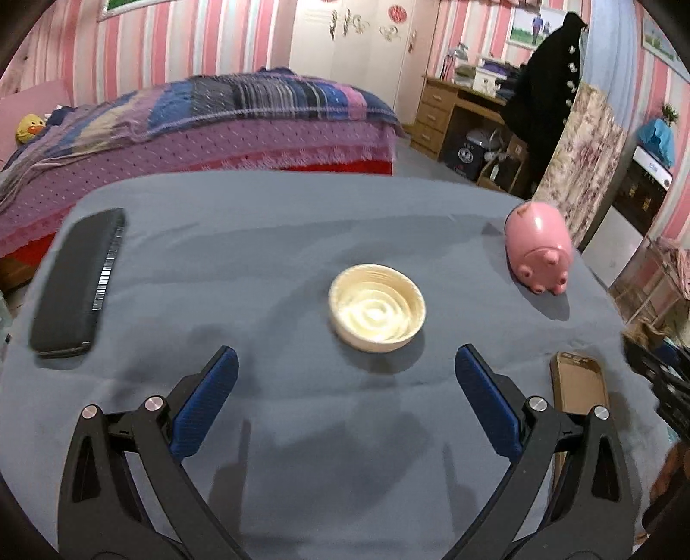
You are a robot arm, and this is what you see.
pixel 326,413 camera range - 125 mm
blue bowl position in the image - not visible
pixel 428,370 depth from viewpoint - 151 mm
